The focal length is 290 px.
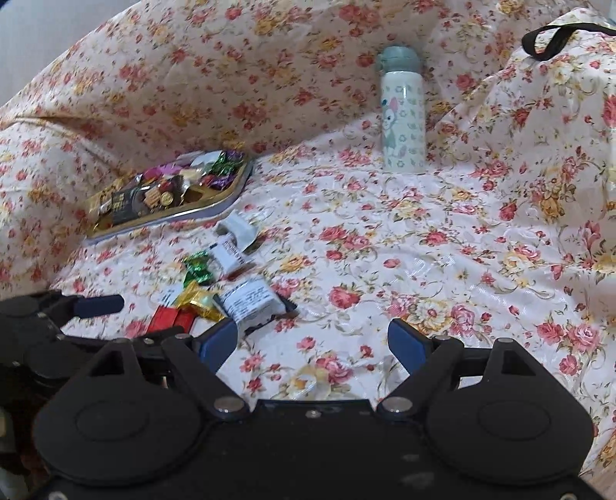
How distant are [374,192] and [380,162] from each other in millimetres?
121

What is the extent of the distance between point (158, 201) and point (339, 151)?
307 mm

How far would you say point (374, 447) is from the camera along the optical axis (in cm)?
4.4

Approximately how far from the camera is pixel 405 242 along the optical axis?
276mm

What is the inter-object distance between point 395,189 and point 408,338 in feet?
0.903

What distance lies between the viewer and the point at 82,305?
18.2cm

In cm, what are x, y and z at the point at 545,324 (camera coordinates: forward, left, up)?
(16.5, -17.9, -5.5)

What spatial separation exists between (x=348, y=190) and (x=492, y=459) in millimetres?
342

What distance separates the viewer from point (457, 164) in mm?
363

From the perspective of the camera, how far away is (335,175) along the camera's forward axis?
0.386m

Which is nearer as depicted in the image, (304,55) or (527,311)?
(527,311)

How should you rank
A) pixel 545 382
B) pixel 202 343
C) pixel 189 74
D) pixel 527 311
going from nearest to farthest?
pixel 545 382
pixel 202 343
pixel 527 311
pixel 189 74

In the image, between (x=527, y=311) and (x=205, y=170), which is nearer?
(x=527, y=311)

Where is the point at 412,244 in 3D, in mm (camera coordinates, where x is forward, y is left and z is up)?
(271, -95, 8)

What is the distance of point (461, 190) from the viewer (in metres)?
0.323

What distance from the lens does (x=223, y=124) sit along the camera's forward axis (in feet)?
1.494

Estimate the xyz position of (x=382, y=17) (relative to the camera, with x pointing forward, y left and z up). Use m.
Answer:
(0.290, -0.092, 0.325)

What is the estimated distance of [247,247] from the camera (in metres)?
0.313

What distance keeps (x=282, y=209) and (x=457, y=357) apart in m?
0.304

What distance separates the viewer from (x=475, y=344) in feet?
0.584

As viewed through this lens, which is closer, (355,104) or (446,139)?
(446,139)

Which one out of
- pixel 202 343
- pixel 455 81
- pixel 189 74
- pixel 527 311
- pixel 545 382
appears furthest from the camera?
pixel 189 74

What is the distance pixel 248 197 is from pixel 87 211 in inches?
12.55
